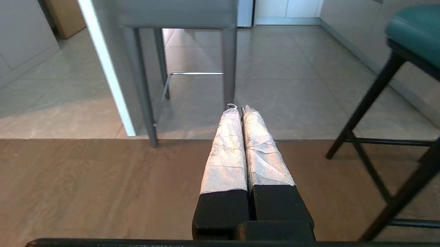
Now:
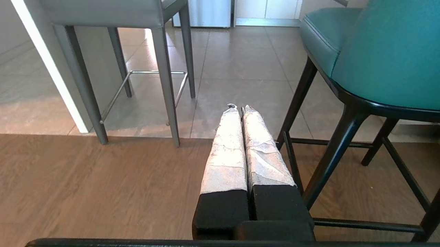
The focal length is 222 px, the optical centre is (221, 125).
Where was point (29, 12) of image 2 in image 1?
[96, 16]
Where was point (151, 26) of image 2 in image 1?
[224, 27]
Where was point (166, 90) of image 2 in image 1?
[228, 92]
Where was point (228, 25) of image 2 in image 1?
[249, 25]
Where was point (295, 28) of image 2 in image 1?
[316, 26]
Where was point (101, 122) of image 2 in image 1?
[155, 125]
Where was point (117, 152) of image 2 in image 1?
[169, 155]
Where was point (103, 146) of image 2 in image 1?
[154, 149]
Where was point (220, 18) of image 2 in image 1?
[242, 17]
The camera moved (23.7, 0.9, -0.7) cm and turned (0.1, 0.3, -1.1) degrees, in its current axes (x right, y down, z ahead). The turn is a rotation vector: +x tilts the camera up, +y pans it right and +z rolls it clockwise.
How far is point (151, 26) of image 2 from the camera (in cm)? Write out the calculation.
Match in image 1: (224, 27)
Lens distortion: small
Without the rotation = (224, 27) rotated by (-0.1, -0.3, 1.1) degrees = (225, 28)
Disparity in x = 225 - 151 = 74 px
Pixels from centre = 225 - 221 = 4 px
Depth = (focal length · move right - pixels from centre · move ahead) / disparity = (222 · 23.7 - 4 · (-0.7)) / 74 = (5261.4 - (-2.8)) / 74 = 5264.2 / 74 = 71.1 cm
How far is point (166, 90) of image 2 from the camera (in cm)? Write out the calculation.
Match in image 1: (228, 92)
Lens distortion: small
Without the rotation = (228, 92) rotated by (-0.1, -0.3, 1.1) degrees = (227, 93)
Disparity in x = 227 - 166 = 61 px
Pixels from centre = 227 - 221 = 6 px
Depth = (focal length · move right - pixels from centre · move ahead) / disparity = (222 · 23.7 - 6 · (-0.7)) / 61 = (5261.4 - (-4.2)) / 61 = 5265.6 / 61 = 86.3 cm
